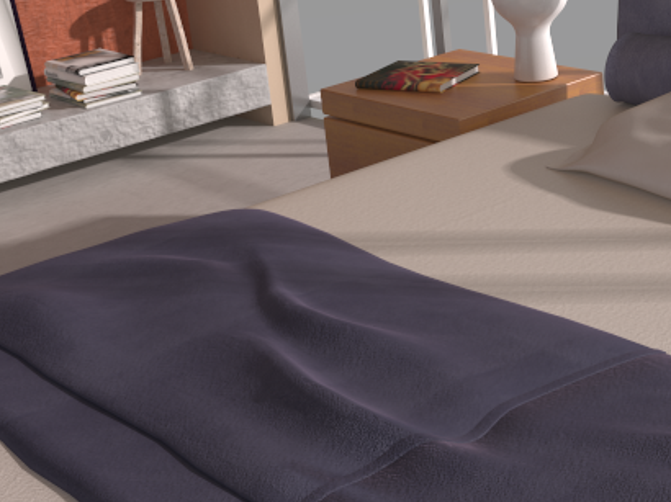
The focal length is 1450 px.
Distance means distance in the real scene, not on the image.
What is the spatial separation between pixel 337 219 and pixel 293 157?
2.52m

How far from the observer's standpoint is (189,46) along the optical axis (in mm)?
6478

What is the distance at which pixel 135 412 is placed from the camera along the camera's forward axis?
7.70 ft

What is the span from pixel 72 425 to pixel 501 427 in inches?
27.3

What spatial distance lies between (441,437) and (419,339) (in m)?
0.38

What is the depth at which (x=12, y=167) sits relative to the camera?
5472 mm

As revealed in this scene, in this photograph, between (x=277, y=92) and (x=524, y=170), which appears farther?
(x=277, y=92)

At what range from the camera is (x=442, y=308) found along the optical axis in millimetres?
2589

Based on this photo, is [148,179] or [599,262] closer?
[599,262]

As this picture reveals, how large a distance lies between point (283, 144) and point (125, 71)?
2.26ft

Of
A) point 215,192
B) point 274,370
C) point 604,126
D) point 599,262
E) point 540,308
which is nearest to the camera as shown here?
point 274,370

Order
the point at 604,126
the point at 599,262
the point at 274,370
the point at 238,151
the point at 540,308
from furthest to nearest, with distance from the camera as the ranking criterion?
1. the point at 238,151
2. the point at 604,126
3. the point at 599,262
4. the point at 540,308
5. the point at 274,370

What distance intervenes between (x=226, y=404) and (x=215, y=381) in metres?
0.09

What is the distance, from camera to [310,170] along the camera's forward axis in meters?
5.48

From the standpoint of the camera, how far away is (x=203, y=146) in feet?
19.6

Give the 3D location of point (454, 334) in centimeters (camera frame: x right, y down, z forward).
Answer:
(20, 14, 247)

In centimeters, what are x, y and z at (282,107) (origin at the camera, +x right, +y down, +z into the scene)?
(-22, -61, 614)

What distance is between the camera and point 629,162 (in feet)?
10.2

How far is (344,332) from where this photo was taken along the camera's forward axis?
8.06ft

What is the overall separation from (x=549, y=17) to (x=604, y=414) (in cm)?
209

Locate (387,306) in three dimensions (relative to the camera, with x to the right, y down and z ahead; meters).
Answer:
(0.09, 0.10, 2.61)

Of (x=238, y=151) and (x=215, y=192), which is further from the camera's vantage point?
(x=238, y=151)

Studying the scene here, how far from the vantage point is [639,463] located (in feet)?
6.49
